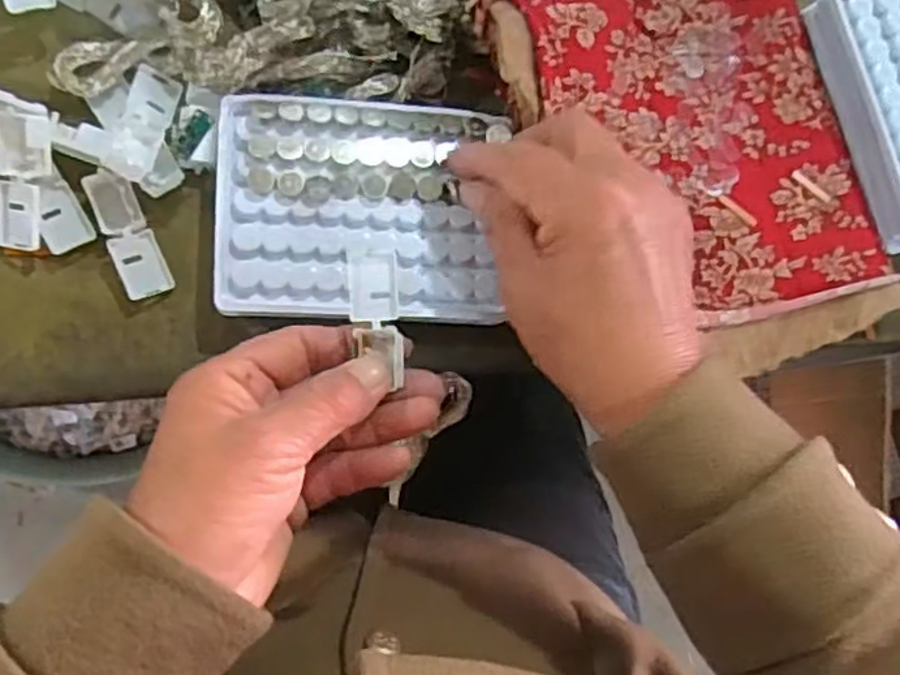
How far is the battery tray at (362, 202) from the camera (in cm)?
34.4
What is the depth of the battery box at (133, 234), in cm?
34.1
